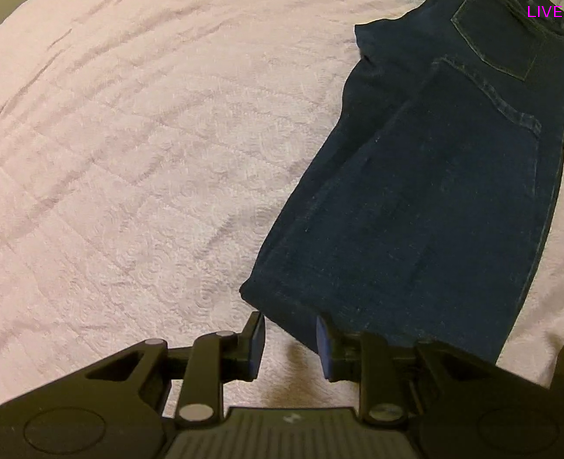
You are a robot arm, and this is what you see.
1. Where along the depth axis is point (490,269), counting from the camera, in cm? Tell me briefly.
The camera is 19.1 cm from point (490,269).
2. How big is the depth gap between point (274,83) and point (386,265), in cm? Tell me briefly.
11.3 cm more distance.
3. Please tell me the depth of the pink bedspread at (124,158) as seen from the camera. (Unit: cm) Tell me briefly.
Depth: 29.1 cm.
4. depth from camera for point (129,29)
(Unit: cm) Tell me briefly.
Roughly 37.8 cm from the viewpoint.
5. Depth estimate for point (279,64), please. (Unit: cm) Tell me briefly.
Depth: 32.1 cm.
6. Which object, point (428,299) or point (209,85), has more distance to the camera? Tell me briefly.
It's point (209,85).
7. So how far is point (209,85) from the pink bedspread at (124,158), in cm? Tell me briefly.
That's roughly 11.6 cm.
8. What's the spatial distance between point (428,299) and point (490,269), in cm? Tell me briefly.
It comes to 5.6 cm.
